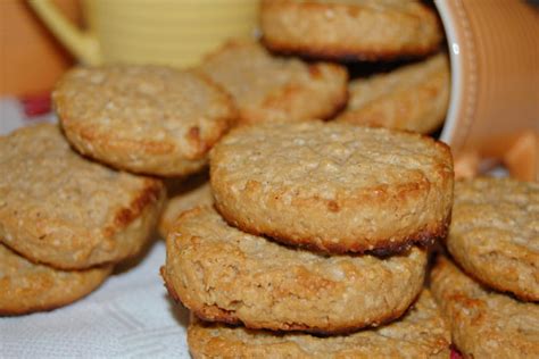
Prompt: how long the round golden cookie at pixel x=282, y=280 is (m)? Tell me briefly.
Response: Best guess, 0.062 m.

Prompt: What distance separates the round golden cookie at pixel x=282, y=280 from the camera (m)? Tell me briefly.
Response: About 0.251 m from the camera.

